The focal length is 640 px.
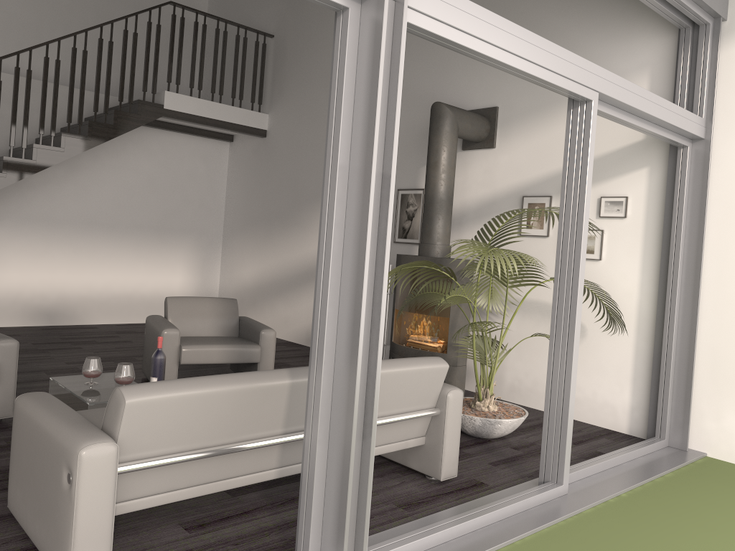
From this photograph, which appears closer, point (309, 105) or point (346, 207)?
point (346, 207)

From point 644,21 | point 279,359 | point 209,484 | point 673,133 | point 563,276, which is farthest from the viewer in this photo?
point 279,359

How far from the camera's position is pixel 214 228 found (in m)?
9.42

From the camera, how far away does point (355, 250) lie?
92.3 inches

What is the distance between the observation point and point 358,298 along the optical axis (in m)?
2.32

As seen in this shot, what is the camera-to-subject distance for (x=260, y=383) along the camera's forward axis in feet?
8.73

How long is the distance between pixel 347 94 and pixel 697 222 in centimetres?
322

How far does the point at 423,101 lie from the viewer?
6.63 meters

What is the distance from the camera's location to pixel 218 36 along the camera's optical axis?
8216mm

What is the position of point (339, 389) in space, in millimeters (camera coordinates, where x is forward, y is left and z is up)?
(2374, 106, -517)

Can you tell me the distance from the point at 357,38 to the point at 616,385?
3732 millimetres

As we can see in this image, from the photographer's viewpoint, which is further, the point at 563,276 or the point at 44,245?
the point at 44,245

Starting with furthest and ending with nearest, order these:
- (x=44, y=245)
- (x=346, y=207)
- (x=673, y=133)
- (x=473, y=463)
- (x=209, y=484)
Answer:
(x=44, y=245), (x=673, y=133), (x=473, y=463), (x=209, y=484), (x=346, y=207)

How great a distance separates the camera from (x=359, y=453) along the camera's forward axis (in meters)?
2.41

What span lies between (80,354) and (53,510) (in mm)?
4382

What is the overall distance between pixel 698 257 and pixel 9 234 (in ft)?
24.0

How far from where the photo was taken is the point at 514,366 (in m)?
5.65

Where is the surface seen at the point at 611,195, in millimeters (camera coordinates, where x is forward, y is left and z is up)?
(5062, -1945, 441)

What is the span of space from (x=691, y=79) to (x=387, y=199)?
3308 mm

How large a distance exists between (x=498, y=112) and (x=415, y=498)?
379 centimetres

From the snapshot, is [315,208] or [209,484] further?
[315,208]

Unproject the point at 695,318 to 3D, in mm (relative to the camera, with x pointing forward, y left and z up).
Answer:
(4467, -2301, -473)

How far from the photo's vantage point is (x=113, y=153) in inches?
329
